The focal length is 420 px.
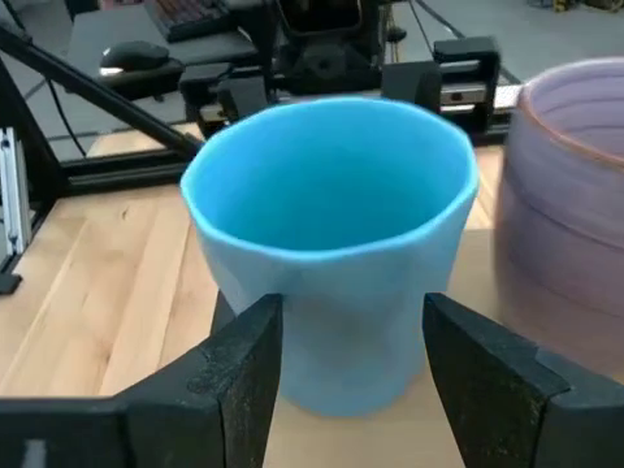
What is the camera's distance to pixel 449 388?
9.0cm

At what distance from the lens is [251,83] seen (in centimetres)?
25.0

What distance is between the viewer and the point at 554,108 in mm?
158

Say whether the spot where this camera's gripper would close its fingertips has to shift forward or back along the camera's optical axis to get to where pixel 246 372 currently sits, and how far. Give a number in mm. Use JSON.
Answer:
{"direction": "back", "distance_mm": 41}

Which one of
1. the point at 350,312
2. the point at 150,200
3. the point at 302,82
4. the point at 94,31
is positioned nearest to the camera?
the point at 350,312

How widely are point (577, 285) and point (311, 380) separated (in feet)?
0.31

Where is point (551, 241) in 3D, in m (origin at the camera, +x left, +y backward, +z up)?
(-0.076, -0.132, -0.002)

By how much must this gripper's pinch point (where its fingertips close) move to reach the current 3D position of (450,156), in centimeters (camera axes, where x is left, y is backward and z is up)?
(-3.3, -2.7, 4.4)

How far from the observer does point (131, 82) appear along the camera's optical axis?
2.508 feet

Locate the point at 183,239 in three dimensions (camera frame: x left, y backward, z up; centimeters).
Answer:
(15.1, -50.0, -0.7)

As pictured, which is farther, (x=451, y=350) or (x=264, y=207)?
(x=264, y=207)

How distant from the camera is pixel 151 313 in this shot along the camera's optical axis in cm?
41.5

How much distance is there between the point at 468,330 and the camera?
0.08m

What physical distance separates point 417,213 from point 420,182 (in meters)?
0.01

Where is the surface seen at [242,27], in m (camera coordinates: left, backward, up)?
(0.144, -0.873, 0.427)

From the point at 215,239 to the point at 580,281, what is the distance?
0.11 meters

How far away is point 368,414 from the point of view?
0.574 ft

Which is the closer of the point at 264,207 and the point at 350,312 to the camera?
the point at 350,312

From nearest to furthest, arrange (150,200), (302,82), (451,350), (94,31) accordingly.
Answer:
(451,350) → (302,82) → (150,200) → (94,31)

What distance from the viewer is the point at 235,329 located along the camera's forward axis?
0.268 ft

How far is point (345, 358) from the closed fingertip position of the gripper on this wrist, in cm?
3.6

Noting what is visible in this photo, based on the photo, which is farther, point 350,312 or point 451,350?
point 350,312

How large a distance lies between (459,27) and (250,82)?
3.82 m

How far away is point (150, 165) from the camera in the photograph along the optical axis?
0.61 meters

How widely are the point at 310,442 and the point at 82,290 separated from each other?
1.225 ft

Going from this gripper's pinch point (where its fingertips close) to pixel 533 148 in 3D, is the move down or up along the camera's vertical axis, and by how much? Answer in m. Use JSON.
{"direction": "up", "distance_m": 0.045}

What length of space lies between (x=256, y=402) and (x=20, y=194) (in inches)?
22.74
